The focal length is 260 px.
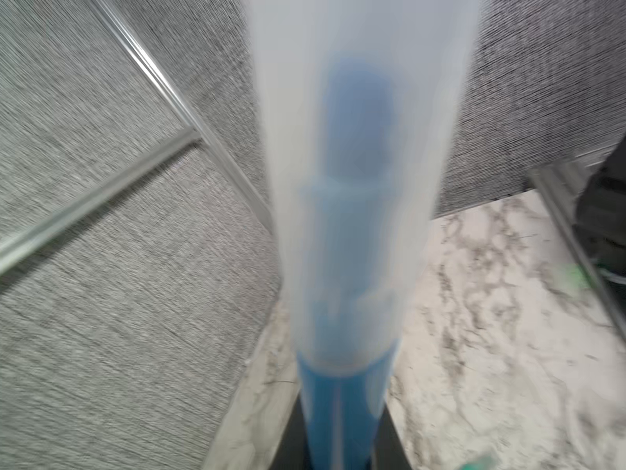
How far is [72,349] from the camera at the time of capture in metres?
0.496

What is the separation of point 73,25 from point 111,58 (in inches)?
2.80

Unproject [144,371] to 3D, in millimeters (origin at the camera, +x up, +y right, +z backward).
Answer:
(-262, -340, -566)

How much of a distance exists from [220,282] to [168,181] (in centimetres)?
27.9

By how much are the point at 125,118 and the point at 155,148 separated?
0.264 ft

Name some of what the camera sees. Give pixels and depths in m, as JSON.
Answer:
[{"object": "blue pen", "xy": [339, 419], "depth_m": 0.053}]

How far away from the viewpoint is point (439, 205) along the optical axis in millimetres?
698

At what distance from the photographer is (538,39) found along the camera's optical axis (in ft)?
1.430

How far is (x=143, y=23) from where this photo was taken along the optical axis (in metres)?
0.674

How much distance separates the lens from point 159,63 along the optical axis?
2.364 feet

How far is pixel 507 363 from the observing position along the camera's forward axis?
35.0cm

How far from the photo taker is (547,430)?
282 mm

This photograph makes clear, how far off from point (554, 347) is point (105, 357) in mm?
748

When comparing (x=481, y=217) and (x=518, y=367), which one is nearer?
(x=518, y=367)

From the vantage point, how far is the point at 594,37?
1.340 ft

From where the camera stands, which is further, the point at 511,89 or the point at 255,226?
the point at 255,226

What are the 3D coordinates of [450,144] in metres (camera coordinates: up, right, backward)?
(0.200, 0.330, -0.600)

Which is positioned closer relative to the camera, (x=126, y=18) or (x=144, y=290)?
(x=144, y=290)
